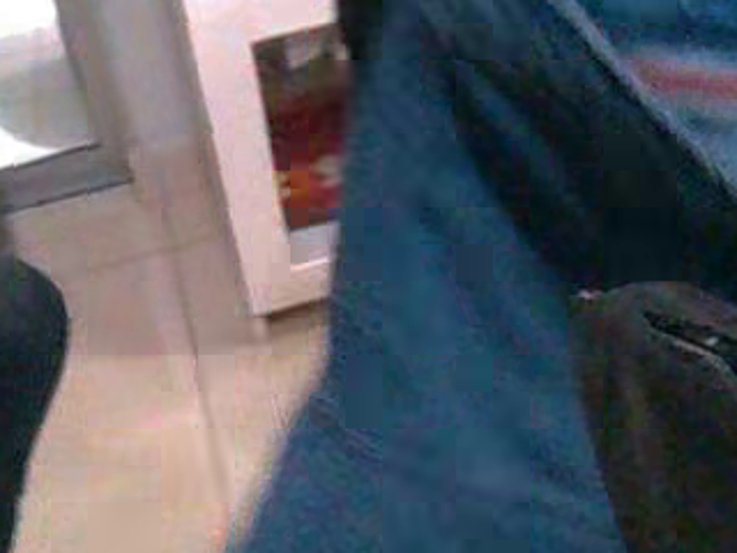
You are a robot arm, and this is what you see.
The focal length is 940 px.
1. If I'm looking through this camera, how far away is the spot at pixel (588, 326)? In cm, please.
Around 10.4 cm.
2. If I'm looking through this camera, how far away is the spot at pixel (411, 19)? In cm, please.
Around 30.1 cm.
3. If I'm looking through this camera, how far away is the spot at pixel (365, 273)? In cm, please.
Around 32.8 cm.
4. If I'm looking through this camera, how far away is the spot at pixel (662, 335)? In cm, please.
Around 8.8 cm.
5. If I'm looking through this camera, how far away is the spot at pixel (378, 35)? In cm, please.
Around 31.3 cm.
